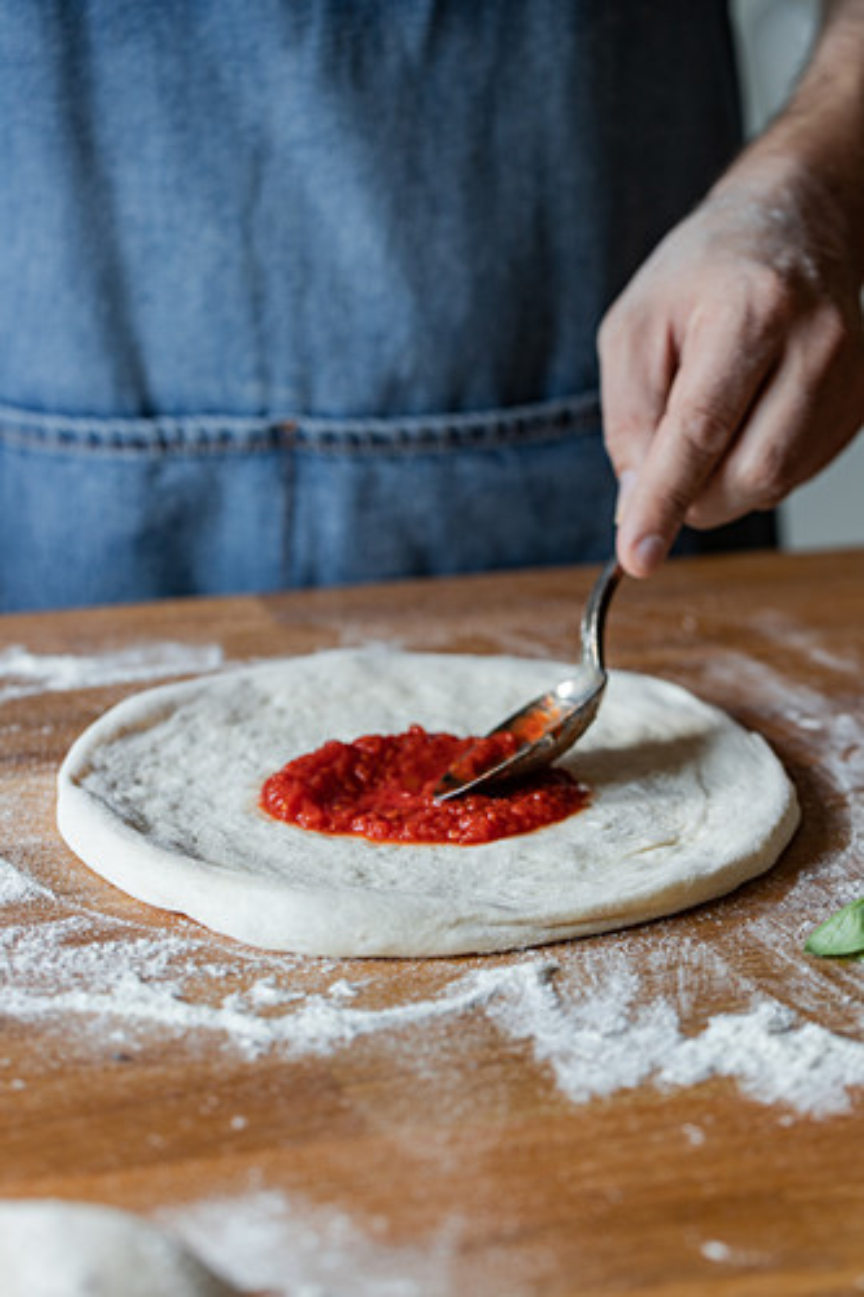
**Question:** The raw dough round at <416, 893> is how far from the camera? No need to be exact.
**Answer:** 679 mm.

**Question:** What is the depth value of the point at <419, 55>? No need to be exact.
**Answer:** 934 mm.

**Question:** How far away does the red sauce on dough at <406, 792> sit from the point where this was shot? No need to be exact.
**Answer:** 741 mm.

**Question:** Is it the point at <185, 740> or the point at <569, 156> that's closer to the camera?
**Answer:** The point at <185, 740>.

